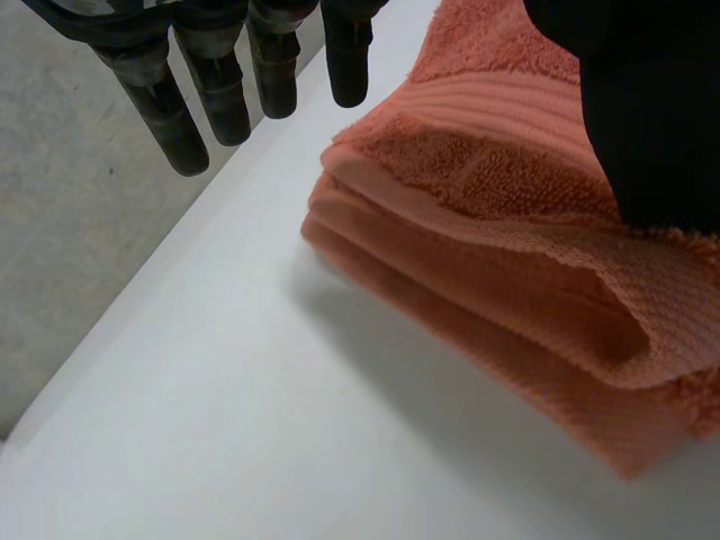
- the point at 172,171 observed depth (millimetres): 580
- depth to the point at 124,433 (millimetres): 274
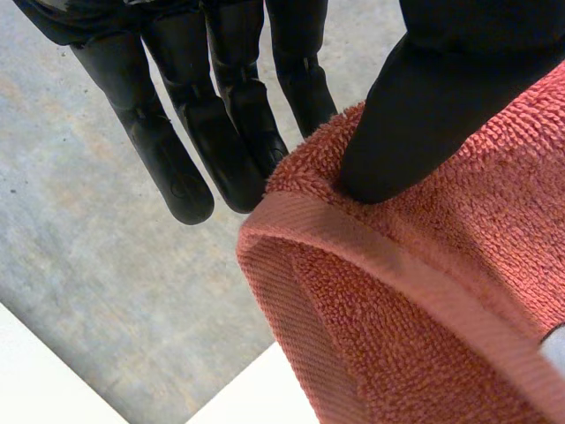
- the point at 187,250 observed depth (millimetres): 586
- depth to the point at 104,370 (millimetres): 570
